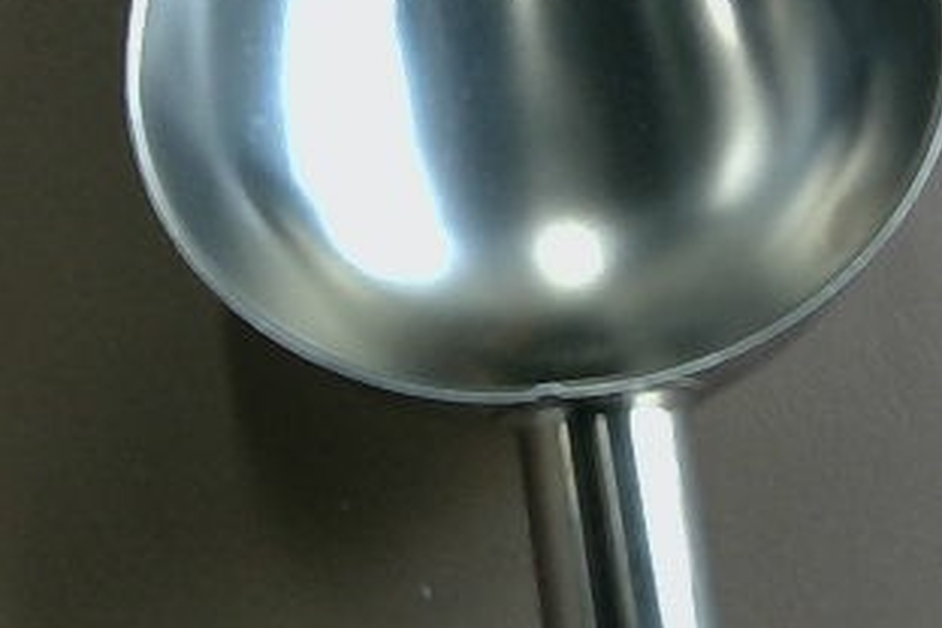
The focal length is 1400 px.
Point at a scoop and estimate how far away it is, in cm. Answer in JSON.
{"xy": [547, 7], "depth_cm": 18.6}
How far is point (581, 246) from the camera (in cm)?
17.5
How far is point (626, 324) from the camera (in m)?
0.17
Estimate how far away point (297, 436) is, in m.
0.19
